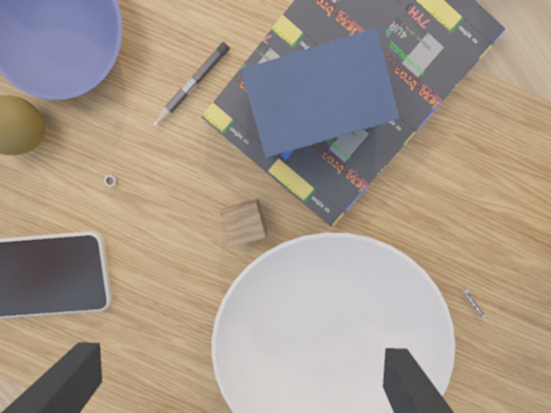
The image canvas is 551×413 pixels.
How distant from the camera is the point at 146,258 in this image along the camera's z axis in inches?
13.47

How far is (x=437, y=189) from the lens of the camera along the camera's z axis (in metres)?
0.33

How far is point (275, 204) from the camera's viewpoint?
33.3 cm

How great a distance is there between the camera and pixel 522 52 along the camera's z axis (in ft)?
1.03

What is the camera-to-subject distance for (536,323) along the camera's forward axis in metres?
0.34

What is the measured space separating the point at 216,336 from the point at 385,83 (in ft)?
0.72

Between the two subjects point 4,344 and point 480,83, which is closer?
point 480,83

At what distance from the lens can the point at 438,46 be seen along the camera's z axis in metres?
0.29

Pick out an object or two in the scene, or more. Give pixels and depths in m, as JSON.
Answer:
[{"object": "block", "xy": [244, 222], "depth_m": 0.306}, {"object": "nut", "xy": [108, 182], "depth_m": 0.332}, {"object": "bowl", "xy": [327, 327], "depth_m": 0.342}, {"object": "bolt", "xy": [473, 301], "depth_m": 0.335}, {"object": "ball", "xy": [19, 126], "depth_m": 0.292}, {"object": "pencil", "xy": [194, 81], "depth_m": 0.314}]

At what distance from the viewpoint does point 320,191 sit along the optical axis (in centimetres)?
31.0

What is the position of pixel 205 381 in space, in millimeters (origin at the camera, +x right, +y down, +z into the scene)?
(-63, 157, 356)

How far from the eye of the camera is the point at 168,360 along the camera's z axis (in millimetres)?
354

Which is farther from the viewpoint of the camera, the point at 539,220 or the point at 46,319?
the point at 46,319

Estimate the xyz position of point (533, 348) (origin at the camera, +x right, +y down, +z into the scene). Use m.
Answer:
(0.224, 0.124, 0.344)

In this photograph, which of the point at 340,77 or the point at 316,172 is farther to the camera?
the point at 316,172

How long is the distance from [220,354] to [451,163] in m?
0.24

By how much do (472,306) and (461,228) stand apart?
0.07m

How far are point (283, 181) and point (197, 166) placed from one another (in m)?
0.08
